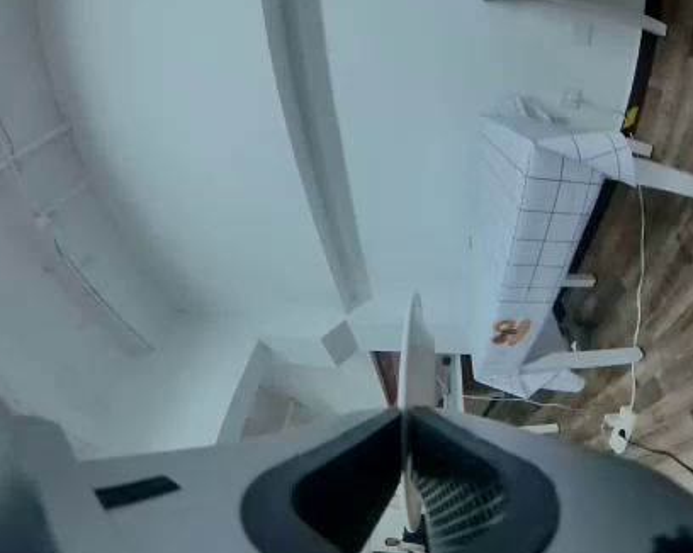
> depth of the surface at (269, 411) relative to the surface at (471, 145), how much more
Give it in m. Roughly is fine. Digits only.
1.9
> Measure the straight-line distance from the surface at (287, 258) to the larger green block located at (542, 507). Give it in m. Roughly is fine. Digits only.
No larger green block in this image
> Depth of the surface at (359, 219) from the viewer (m)? Roughly is fine. Digits only.
1.2
> Any table in view?
Yep
